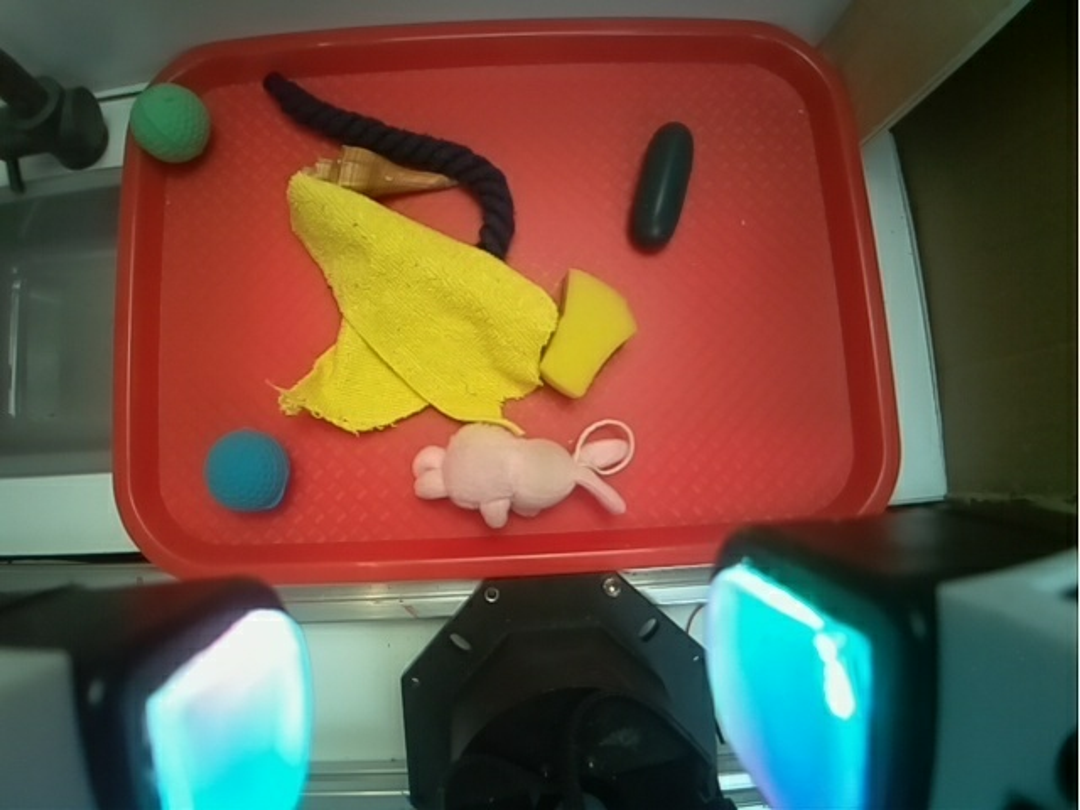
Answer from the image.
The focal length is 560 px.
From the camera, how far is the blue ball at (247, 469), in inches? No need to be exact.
10 inches

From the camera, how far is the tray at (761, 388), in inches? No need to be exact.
11 inches

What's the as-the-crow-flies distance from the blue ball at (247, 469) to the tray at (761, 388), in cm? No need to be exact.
26 centimetres

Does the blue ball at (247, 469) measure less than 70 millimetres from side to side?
yes

